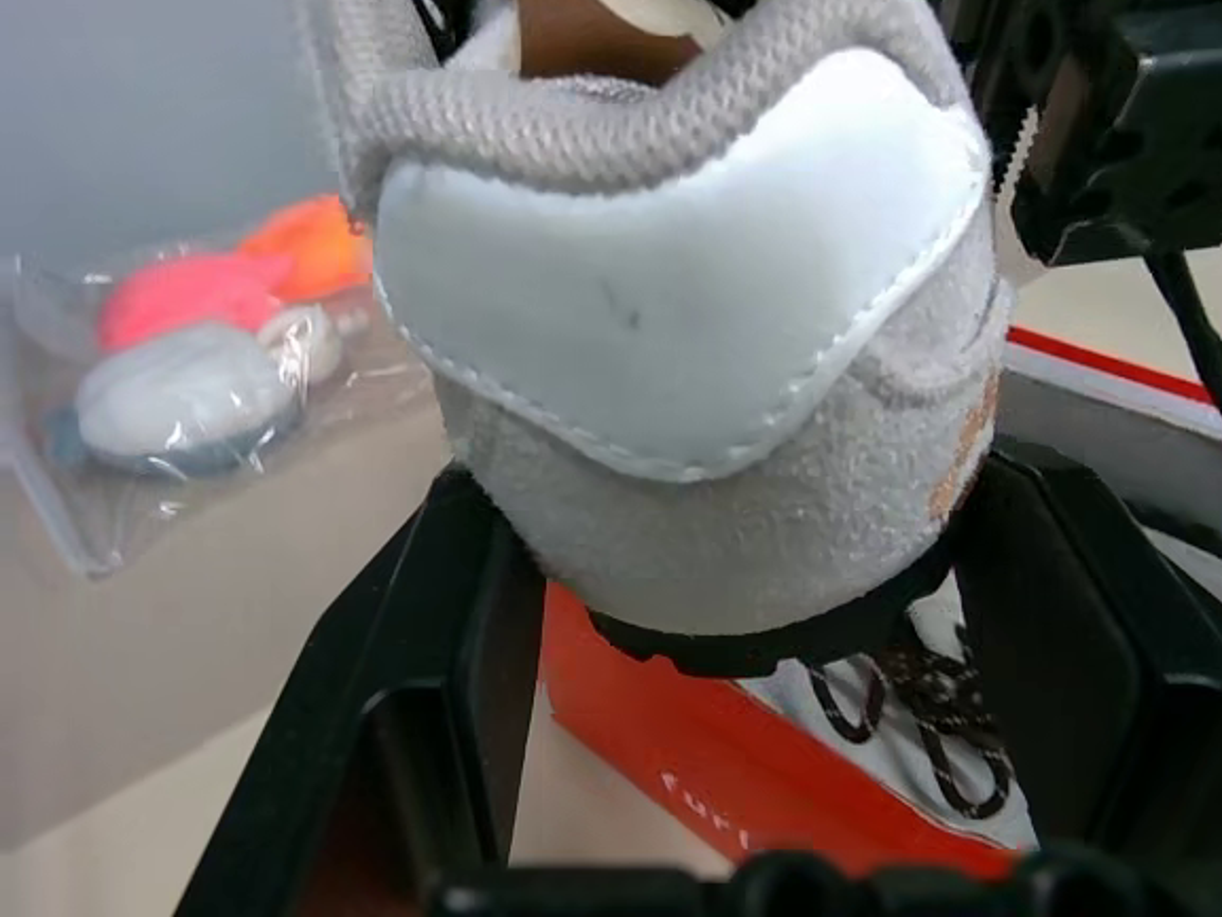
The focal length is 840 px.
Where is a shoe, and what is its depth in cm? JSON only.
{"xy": [661, 153], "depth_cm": 5.3}
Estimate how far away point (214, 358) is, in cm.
36.1
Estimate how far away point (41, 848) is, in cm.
23.5
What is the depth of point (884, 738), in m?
0.228
